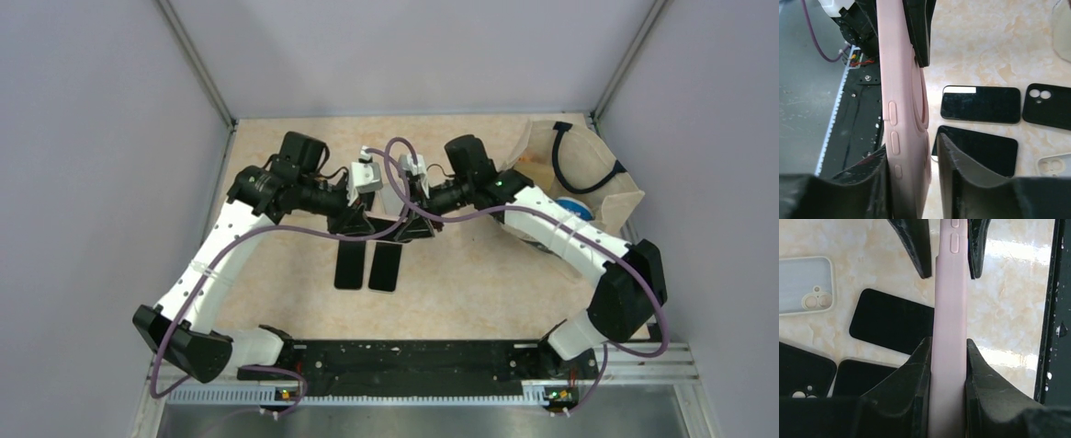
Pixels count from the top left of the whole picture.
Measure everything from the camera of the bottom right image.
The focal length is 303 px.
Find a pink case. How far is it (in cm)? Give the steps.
Pixel: (951, 301)
Edges: (934, 318), (966, 319)
Span in the image = sqrt((966 - 934)^2 + (319 - 318)^2) = 32 px
True span ≈ 1.2 cm
Depth = focal length * true span / span in the image = 303 * 1.2 / 32 = 11.4 cm
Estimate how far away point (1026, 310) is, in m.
0.426
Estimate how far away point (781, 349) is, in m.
0.388
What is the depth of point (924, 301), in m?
0.414
